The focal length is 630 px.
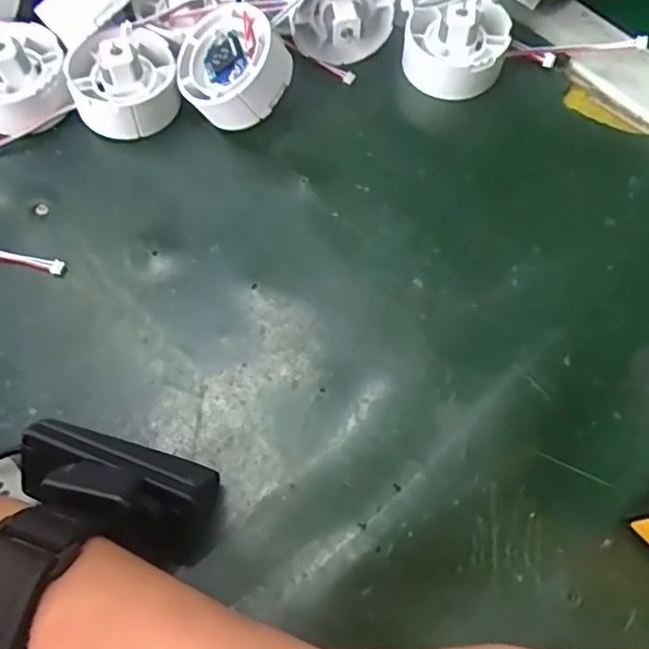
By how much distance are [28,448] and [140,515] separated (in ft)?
0.18

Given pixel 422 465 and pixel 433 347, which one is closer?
pixel 422 465

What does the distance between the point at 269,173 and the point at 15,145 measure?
132 millimetres

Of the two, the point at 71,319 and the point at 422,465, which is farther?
the point at 71,319

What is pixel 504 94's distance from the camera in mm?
348

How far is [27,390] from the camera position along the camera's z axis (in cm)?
27.1

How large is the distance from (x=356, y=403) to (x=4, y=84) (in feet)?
0.80

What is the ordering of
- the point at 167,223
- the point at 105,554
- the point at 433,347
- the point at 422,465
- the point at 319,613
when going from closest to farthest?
the point at 105,554 → the point at 319,613 → the point at 422,465 → the point at 433,347 → the point at 167,223

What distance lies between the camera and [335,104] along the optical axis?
347 mm

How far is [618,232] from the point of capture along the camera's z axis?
30.9 centimetres

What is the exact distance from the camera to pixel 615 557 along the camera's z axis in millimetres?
249

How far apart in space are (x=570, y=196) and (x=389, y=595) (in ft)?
0.69

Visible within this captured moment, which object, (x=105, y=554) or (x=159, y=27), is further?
(x=159, y=27)

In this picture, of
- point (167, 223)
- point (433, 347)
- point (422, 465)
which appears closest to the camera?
point (422, 465)

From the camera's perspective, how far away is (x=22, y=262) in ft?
0.96

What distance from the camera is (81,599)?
17.4 centimetres

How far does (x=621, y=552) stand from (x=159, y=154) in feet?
0.95

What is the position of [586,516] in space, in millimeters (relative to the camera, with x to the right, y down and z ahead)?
(106, 78, 254)

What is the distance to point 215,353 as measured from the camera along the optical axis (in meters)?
0.28

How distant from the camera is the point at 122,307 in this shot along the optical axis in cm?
28.6

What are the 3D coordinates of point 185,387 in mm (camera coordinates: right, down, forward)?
(-60, 27, 271)

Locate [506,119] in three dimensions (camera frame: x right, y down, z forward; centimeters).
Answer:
(9.7, -10.9, 34.1)

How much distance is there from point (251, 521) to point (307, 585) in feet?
0.11
